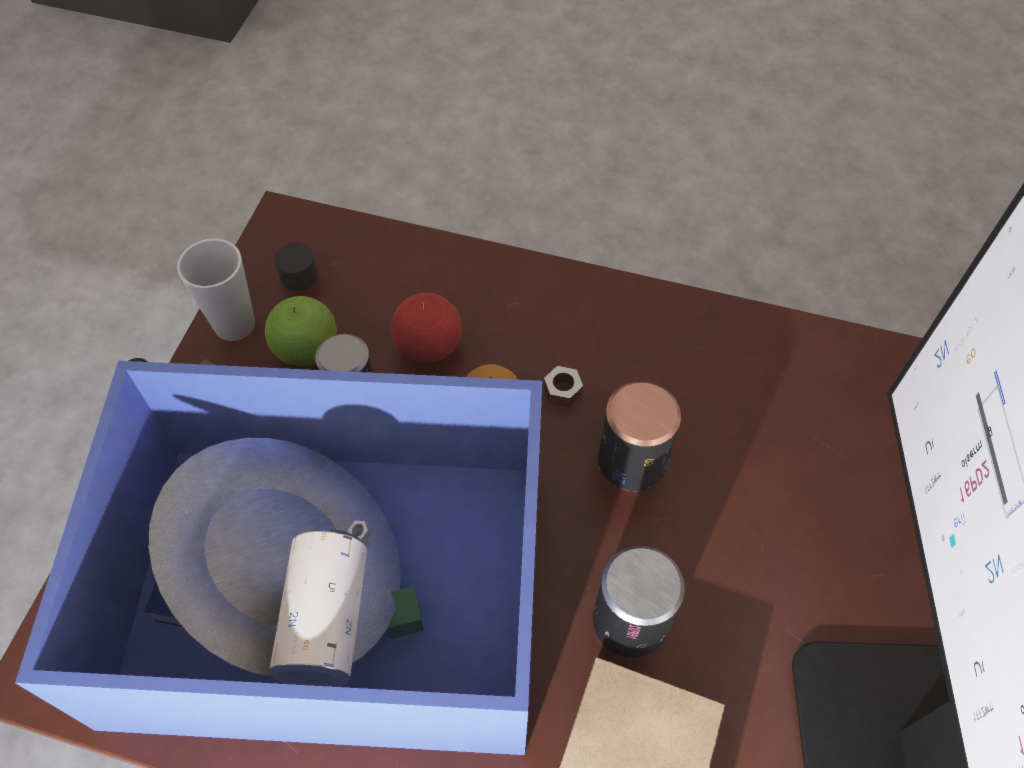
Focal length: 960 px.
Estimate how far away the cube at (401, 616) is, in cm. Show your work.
Actual size ≈ 4.3 cm
Opposite edges: (396, 590), (405, 634)
Size in pixels = sqrt((405 - 396)^2 + (634 - 590)^2) = 45 px
Distance from the camera = focal length * actual size / size in pixels = 960 * 4.3 / 45 = 91.7 cm
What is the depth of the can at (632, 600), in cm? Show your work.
Actual size ≈ 7.0 cm
Opposite edges: (598, 592), (676, 612)
Size in pixels = sqrt((676 - 598)^2 + (612 - 592)^2) = 81 px
Distance from the camera = focal length * actual size / size in pixels = 960 * 7.0 / 81 = 83.0 cm
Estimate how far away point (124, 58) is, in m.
2.331
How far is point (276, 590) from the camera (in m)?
0.870
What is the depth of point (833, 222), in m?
2.067
